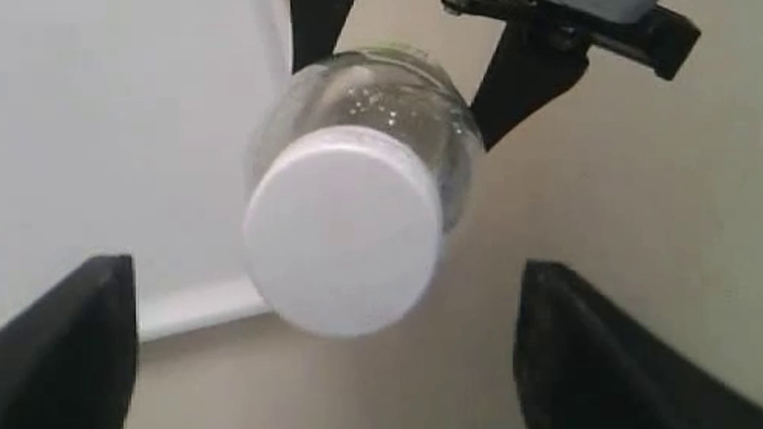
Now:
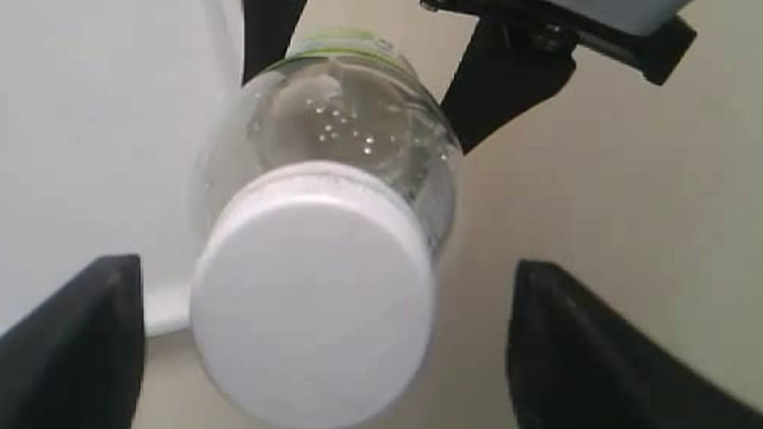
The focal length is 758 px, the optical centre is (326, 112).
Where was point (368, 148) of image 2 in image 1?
[391, 120]
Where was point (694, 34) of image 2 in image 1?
[698, 33]
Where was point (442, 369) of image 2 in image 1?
[482, 361]
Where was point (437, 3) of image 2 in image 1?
[460, 8]
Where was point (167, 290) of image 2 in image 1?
[226, 285]
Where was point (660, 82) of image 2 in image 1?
[669, 77]
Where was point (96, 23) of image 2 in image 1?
[163, 43]
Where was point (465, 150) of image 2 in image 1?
[488, 142]
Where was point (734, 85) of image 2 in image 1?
[758, 90]
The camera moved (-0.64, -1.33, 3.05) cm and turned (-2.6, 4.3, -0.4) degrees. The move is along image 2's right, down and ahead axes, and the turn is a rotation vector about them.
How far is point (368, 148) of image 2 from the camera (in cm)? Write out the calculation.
Match in image 1: (391, 120)
Lens distortion: small
Without the rotation = (391, 120) rotated by (2.6, -4.3, 0.4) degrees = (334, 86)
Parallax in y = 86 - 148 = -62 px
Pixels from centre = 86 - 112 = -26 px
Depth = (focal length × move down - pixels from centre × move ahead) / parallax = (758 × (-1.33) - (-26) × 3.05) / (-62) = (-1008.14 - (-79.3)) / (-62) = -928.84 / (-62) = 15.0 cm
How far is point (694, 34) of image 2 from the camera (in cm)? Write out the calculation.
Match in image 1: (698, 33)
Lens distortion: small
Without the rotation = (698, 33) rotated by (2.6, -4.3, 0.4) degrees = (632, 4)
Parallax in x = 632 - 694 = -62 px
Pixels from centre = 632 - 326 = 306 px
Depth = (focal length × move right - pixels from centre × move ahead) / parallax = (758 × (-0.64) - 306 × 3.05) / (-62) = (-485.12 - 933.3) / (-62) = -1418.42 / (-62) = 22.9 cm
